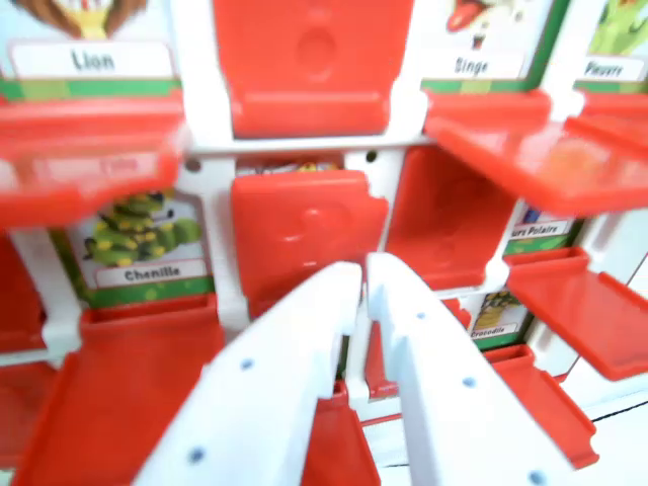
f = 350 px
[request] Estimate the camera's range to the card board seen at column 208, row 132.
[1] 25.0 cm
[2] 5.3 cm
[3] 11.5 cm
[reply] [2]
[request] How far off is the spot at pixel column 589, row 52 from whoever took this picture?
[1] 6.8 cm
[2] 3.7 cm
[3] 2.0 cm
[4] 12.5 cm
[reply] [1]
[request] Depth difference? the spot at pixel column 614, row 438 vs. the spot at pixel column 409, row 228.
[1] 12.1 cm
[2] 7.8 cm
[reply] [2]
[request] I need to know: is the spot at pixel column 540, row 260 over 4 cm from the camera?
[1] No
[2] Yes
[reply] [2]
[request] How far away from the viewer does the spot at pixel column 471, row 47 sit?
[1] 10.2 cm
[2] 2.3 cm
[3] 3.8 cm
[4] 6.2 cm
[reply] [4]
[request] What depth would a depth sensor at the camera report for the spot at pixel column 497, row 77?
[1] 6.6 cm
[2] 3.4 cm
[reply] [1]
